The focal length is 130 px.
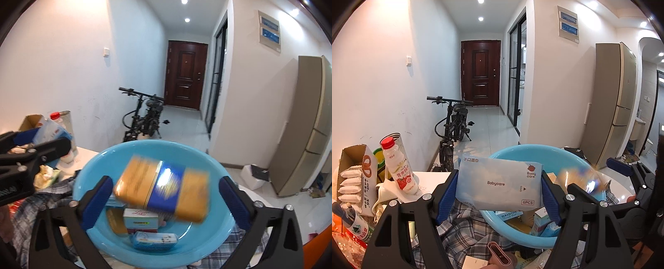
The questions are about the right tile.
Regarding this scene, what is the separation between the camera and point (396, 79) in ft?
2.26

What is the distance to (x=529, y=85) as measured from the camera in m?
1.36

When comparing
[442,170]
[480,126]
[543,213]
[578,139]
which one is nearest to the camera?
[543,213]

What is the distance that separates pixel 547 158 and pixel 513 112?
228.5 cm

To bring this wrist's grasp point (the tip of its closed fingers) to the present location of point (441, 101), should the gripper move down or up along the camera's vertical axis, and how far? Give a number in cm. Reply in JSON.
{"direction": "up", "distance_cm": 37.2}

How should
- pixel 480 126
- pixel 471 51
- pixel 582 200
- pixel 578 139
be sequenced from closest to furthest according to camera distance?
pixel 582 200
pixel 578 139
pixel 480 126
pixel 471 51

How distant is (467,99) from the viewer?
3.78 metres

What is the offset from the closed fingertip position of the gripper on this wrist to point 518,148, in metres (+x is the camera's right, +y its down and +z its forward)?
(0.063, -0.004, 0.238)

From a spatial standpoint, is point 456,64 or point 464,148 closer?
point 464,148

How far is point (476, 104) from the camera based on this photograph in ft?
12.67

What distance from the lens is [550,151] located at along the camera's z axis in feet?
1.20

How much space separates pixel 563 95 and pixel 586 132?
71.0 cm

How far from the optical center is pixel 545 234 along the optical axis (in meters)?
0.19

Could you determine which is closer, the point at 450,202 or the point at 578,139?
the point at 450,202

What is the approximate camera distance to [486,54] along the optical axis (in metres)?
3.19

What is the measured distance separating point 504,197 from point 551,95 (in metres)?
1.51

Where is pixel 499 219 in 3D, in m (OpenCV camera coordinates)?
(0.003, 0.126, 0.167)

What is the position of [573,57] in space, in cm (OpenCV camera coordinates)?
(93.7, -99.0, 112.3)

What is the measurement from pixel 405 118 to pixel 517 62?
6.663 ft

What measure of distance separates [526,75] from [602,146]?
4.514 ft

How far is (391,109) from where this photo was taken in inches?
27.31

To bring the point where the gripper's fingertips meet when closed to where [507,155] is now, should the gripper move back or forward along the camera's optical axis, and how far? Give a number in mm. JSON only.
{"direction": "forward", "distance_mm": 221}

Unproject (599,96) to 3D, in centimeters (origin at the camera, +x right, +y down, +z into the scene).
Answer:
(135.4, -55.7, 121.0)

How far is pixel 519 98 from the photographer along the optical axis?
2.47 metres

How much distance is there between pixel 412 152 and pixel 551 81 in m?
1.67

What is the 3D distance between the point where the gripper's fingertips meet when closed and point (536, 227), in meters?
0.18

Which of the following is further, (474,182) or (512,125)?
(512,125)
